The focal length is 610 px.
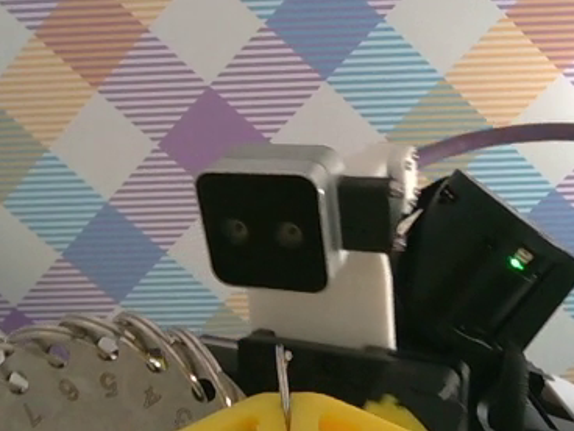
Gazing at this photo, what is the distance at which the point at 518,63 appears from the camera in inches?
25.10

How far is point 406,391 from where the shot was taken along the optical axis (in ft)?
0.581

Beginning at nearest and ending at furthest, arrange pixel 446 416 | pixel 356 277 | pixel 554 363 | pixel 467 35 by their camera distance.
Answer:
pixel 446 416 < pixel 356 277 < pixel 467 35 < pixel 554 363

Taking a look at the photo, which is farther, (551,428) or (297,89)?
(297,89)

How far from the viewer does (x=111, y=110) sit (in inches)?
26.27

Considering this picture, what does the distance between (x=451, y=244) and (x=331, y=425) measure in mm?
182

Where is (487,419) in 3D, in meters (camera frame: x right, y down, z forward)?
(0.089, 0.090, 0.273)

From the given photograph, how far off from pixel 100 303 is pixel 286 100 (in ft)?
1.058

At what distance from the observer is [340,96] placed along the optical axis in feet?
2.148

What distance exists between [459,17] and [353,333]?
1.688ft

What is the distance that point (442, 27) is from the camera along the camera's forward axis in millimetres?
632

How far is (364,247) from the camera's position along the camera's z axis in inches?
7.22

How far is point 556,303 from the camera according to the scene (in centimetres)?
26.6

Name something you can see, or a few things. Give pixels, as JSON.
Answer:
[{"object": "numbered plate", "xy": [14, 419]}]

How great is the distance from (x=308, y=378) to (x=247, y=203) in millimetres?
58

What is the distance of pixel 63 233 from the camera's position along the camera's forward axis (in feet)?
2.312

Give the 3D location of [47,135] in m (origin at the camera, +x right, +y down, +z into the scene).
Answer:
(-0.266, -0.090, 0.676)

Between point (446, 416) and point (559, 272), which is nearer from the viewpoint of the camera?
point (446, 416)
